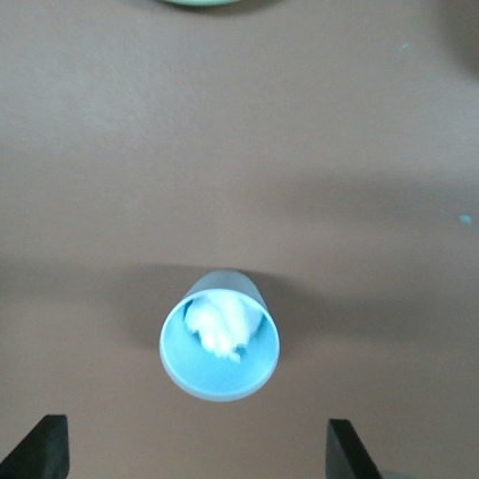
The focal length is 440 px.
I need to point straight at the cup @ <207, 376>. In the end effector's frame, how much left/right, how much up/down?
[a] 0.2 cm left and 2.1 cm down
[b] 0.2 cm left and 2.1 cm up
[a]
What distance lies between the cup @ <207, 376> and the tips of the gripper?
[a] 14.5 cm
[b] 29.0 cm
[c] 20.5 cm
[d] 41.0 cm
[a]
